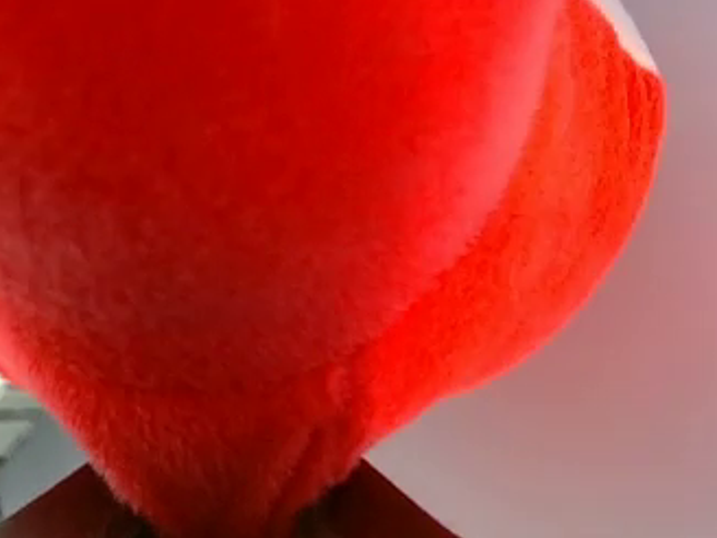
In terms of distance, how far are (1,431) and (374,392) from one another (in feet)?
0.604

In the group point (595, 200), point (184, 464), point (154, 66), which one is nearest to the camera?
point (154, 66)

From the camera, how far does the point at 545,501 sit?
0.190 m

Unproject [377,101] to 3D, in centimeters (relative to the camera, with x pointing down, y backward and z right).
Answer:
(-1.5, -7.7, 0.1)

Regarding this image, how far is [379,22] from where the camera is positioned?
2.91 inches

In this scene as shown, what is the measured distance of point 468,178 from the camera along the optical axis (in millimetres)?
87

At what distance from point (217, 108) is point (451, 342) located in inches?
1.61

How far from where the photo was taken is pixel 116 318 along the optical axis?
0.271 feet

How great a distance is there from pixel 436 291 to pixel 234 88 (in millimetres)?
36

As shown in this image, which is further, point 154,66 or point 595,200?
point 595,200

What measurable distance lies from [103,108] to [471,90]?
34mm

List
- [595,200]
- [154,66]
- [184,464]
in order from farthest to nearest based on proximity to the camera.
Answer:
1. [595,200]
2. [184,464]
3. [154,66]

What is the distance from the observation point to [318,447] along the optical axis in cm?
9.3

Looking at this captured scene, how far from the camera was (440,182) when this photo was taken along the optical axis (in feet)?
0.279

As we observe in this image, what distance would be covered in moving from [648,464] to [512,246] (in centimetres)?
9.7

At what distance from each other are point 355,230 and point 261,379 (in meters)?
0.019

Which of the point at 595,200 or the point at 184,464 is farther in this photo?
the point at 595,200

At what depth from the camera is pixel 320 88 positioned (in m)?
0.075

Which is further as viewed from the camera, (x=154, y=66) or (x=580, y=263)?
(x=580, y=263)

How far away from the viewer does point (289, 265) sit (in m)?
0.082

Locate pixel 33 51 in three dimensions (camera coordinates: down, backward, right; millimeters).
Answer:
(-17, -67, -26)

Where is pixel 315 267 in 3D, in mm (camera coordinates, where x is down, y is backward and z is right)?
(0, -83, -4)

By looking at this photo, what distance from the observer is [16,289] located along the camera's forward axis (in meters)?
0.081
